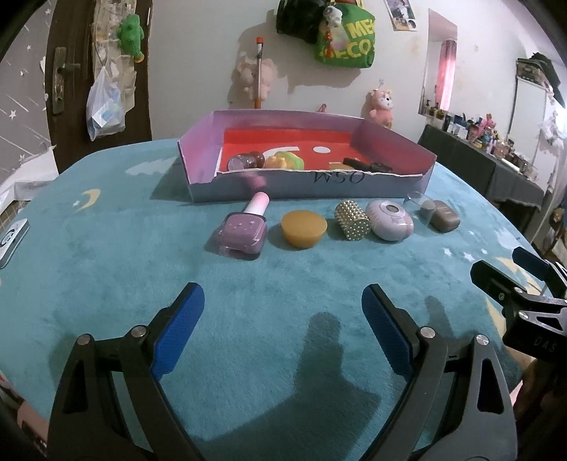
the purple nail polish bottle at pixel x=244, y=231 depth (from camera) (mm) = 163
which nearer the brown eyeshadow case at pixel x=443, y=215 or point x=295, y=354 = point x=295, y=354
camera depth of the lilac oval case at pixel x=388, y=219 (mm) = 184
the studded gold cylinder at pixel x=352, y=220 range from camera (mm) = 180
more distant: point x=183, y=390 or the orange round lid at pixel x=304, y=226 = orange round lid at pixel x=304, y=226
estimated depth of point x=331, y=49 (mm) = 805
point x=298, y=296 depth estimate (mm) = 141
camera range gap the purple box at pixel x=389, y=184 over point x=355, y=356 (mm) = 134
